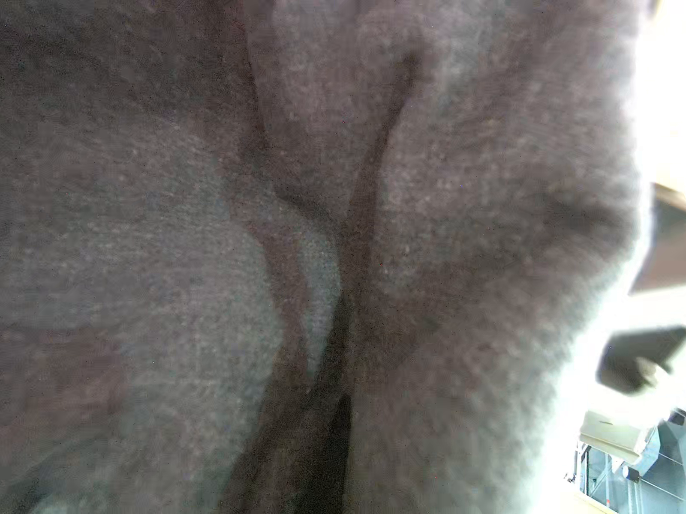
Compare the surface at 586,42 with the surface at 149,127: which one is closer to the camera?
A) the surface at 149,127 B) the surface at 586,42

B) the surface at 586,42

If I'm looking through this camera, how far away is the surface at 124,201?
A) 10.3cm B) 7.1cm

B) 7.1cm

need distance the surface at 124,201 to the surface at 586,42
A) 14.2cm B) 9.9cm

B) 9.9cm

Measure the surface at 149,127 to the surface at 126,64, straight line. (in centimeters)

1.3cm.

What is the distance between the camera and the surface at 126,64?
A) 7.0cm B) 12.7cm

A) 7.0cm

the surface at 328,483 further than 3.5cm from cam
A) No B) Yes

B) Yes

how far is it the surface at 328,483 to the surface at 368,474
(in centimeters)

0.9cm.

